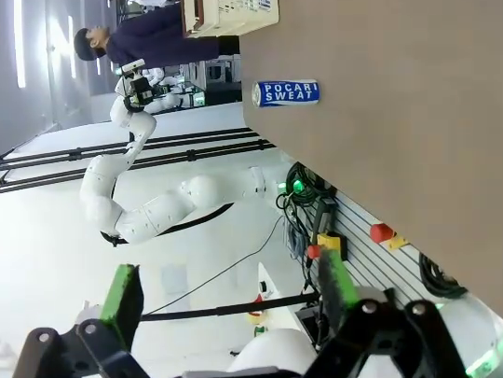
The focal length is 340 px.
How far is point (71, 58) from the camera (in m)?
4.406
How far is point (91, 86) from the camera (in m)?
5.584
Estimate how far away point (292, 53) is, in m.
0.763
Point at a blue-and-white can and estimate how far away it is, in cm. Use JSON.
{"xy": [274, 93], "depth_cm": 64.9}
